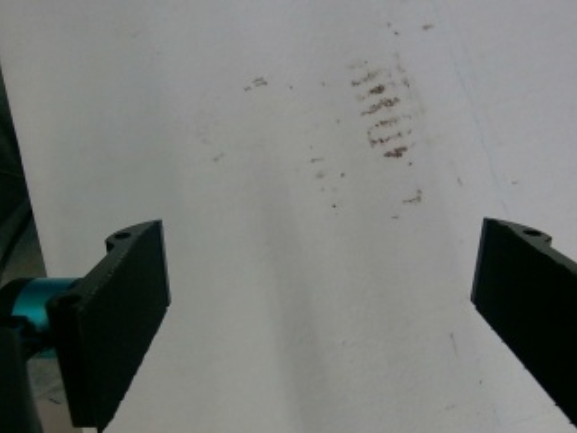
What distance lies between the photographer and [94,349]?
67mm

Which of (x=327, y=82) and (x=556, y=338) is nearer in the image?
(x=556, y=338)

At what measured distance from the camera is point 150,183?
253 mm

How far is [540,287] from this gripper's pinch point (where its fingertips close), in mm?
56

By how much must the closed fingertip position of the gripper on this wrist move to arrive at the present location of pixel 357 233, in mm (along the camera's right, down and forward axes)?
(39, 5, 147)

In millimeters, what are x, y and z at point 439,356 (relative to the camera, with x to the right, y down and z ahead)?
(97, 90, 254)

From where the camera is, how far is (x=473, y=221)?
26.6 centimetres

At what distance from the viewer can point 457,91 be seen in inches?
10.82

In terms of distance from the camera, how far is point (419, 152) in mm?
268

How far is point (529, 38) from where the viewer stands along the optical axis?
11.16 inches

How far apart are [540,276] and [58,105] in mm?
281

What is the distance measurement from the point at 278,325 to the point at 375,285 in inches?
2.67

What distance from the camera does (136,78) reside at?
260mm

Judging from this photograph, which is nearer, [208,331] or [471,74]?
[208,331]

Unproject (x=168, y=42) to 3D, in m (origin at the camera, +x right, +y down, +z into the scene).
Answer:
(-0.082, -0.119, 0.264)

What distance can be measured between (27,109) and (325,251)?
0.218 metres

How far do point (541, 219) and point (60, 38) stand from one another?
34.9 centimetres

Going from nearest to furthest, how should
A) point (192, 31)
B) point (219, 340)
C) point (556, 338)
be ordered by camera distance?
point (556, 338)
point (219, 340)
point (192, 31)

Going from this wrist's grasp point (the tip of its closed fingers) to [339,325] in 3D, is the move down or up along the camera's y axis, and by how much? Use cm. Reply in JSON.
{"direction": "down", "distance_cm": 6.3}

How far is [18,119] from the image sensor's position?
0.252 metres

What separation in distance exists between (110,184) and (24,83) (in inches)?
3.59

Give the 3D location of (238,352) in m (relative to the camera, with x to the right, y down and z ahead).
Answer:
(-0.031, 0.086, 0.246)

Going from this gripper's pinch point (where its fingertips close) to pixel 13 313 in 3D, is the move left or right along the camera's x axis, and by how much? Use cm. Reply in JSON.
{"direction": "left", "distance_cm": 5.6}

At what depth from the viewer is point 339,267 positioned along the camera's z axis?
0.256 m

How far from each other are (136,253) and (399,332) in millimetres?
210

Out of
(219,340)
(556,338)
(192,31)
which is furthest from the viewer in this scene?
(192,31)

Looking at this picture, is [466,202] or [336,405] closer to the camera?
[336,405]
